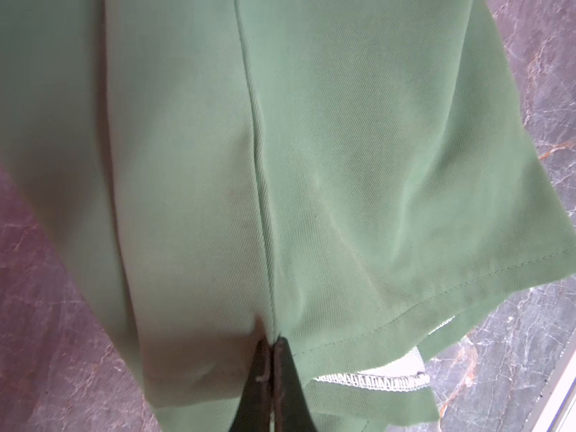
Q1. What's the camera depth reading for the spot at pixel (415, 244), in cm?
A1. about 13.8 centimetres

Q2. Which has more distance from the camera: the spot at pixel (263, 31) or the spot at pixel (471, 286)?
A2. the spot at pixel (471, 286)

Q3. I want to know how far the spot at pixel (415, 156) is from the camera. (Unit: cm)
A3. about 12.6 centimetres

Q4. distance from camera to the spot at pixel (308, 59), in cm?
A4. about 11.6 centimetres

